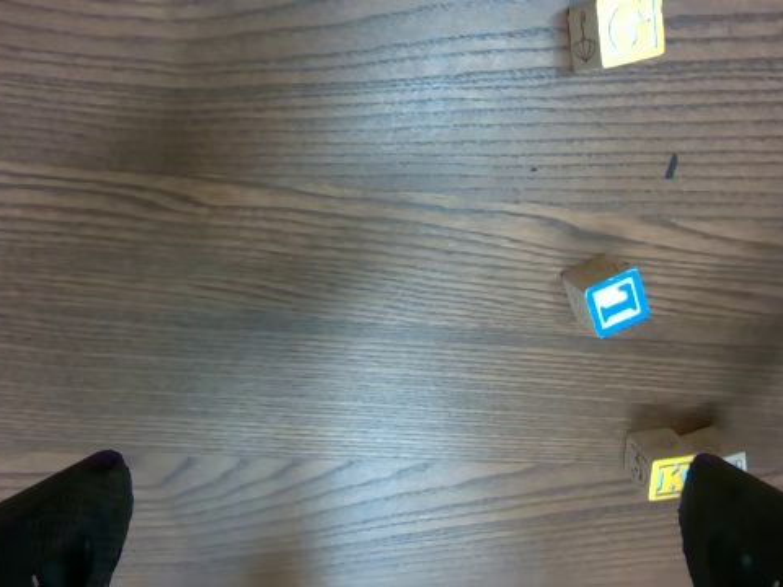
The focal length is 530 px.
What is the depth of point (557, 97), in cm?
26.9
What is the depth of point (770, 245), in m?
0.309
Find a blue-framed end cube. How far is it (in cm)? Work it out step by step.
Position in the image: (615, 299)
Opposite edges: (591, 315), (645, 291)
Size in the image = sqrt((645 - 591)^2 + (315 - 291)^2) = 59 px
Actual size ≈ 3.1 cm
Depth = focal length * actual size / size in the image = 530 * 3.1 / 59 = 27.8 cm
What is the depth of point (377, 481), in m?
0.330
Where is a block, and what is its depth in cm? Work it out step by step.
Position in the image: (615, 25)
Opposite edges: (569, 37), (663, 29)
Size in the image = sqrt((663 - 569)^2 + (37 - 29)^2) = 94 px
Actual size ≈ 4.1 cm
Depth = focal length * actual size / size in the image = 530 * 4.1 / 94 = 23.1 cm
